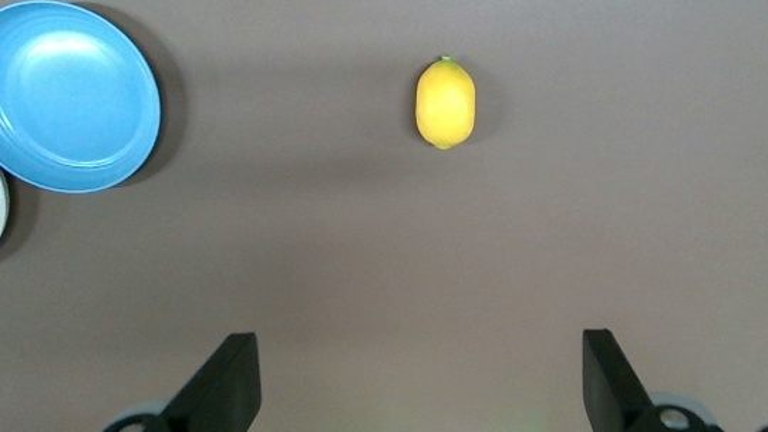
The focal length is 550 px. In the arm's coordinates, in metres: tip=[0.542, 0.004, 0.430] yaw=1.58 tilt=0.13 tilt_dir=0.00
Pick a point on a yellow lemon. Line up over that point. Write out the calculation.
Yellow lemon: at (444, 111)
Going straight down, the gripper lands at: (443, 106)
Offset right in the picture ~ 0.000 m
Offset up in the picture ~ -0.004 m
Picture right, in the arm's axes = (cos(yaw), sin(yaw)) = (cos(1.58), sin(1.58)) = (-0.009, 1.000)
Picture up, in the arm's axes = (-sin(yaw), cos(yaw)) = (-1.000, -0.009)
Move = offset right * picture right + offset up * picture up = 0.000 * (-0.009, 1.000) + (-0.004) * (-1.000, -0.009) = (0.004, 0.000) m
New position = tip + move = (0.542, 0.004) + (0.004, 0.000) = (0.546, 0.004) m
Length of the move = sqrt(0.004**2 + 0.000**2) = 0.004 m
Already lined up (within 0.02 m)? 0.004 < 0.02, so yes
